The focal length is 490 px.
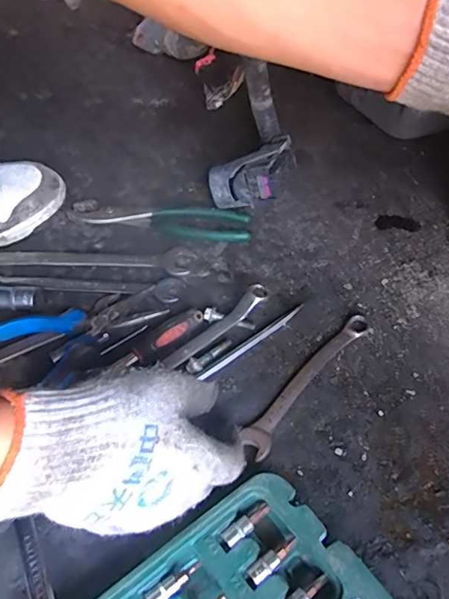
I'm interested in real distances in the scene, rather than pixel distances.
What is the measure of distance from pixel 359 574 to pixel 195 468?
0.390 feet

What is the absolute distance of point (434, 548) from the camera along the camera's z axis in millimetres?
322

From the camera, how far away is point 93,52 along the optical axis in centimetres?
78.9

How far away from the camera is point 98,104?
675 millimetres

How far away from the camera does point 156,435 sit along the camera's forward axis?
257 millimetres

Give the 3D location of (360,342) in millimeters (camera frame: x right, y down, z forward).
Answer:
(118, 37, 424)

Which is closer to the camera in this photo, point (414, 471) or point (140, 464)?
point (140, 464)

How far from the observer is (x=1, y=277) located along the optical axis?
0.466 m

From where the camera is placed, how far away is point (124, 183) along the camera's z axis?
57.1 cm

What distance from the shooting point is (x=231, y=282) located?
0.469m

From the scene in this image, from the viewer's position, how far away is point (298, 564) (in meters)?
0.310

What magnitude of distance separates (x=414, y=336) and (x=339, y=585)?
21.9cm

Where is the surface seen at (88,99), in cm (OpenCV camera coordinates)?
(-19.1, -28.2, 68.5)

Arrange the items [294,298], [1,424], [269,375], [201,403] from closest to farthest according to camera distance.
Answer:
[1,424] → [201,403] → [269,375] → [294,298]

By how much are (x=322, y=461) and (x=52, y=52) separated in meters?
0.765

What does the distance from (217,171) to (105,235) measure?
0.444 feet

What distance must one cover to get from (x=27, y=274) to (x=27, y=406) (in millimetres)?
282

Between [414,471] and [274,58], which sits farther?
[414,471]

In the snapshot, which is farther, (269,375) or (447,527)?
(269,375)

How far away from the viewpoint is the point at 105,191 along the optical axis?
1.850 feet

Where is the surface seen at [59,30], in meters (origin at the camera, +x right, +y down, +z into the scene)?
(-0.288, -0.471, 0.850)

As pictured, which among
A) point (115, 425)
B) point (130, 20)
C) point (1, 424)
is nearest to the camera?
point (1, 424)

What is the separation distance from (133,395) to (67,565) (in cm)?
14.4
